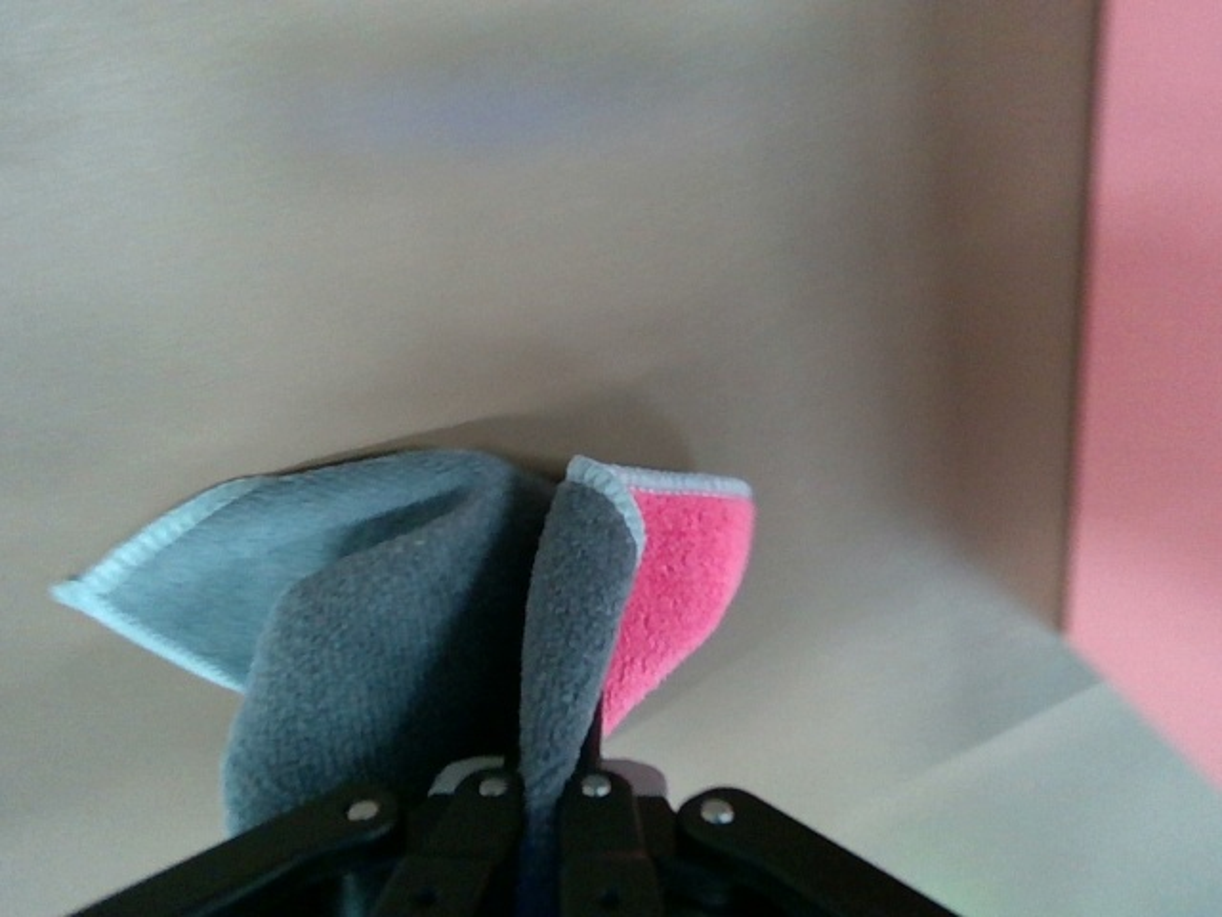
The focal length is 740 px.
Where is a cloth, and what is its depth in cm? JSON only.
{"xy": [413, 612], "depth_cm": 16.3}
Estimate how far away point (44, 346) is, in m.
0.155
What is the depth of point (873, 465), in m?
0.243
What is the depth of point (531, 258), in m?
0.179
